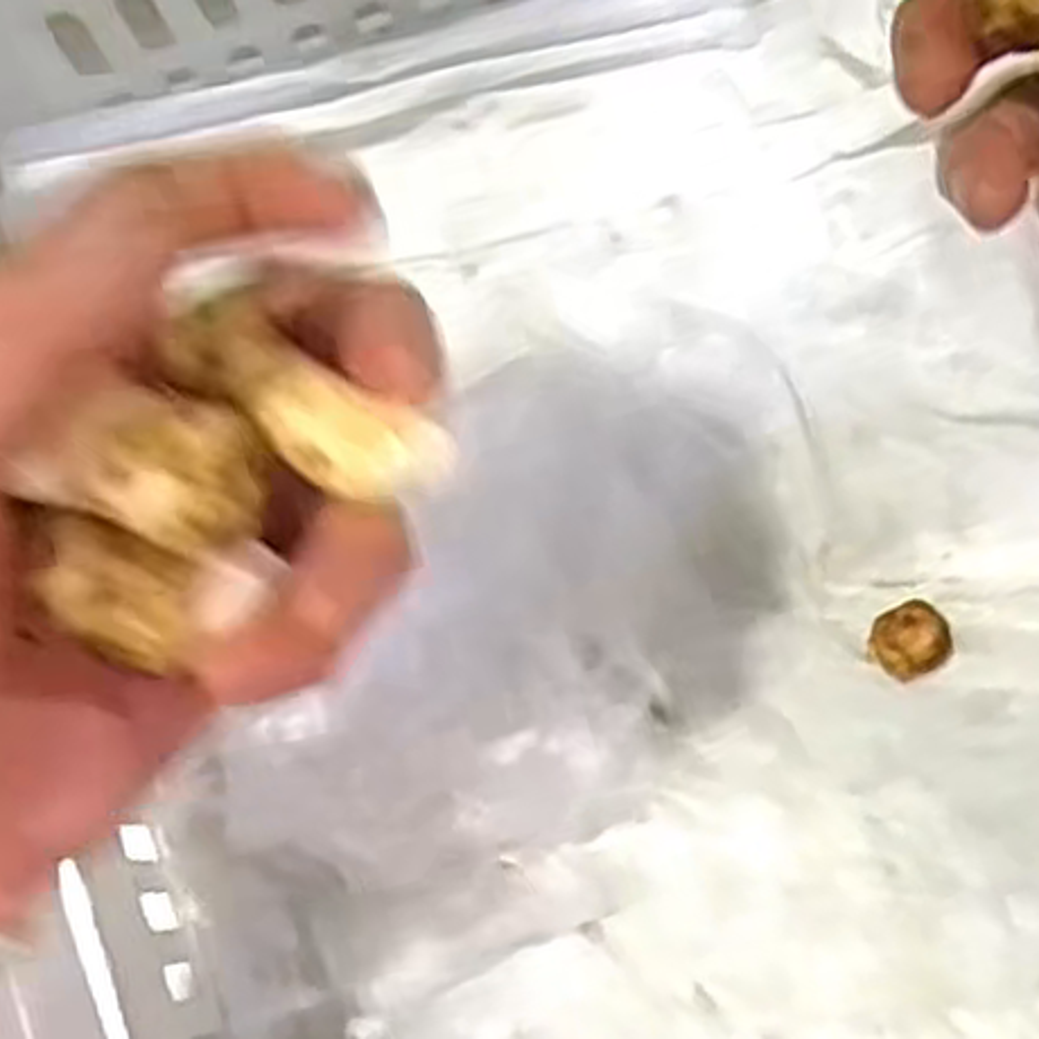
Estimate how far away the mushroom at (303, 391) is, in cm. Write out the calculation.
Edge pixels: (176, 311), (426, 488)
Real size: about 4.6 cm
Apparent size = sqrt((426 - 176)^2 + (488 - 311)^2) = 306 px
Focal length: about 1500 px
Depth = focal length * real size / apparent size = 1500 * 4.6 / 306 = 22.5 cm
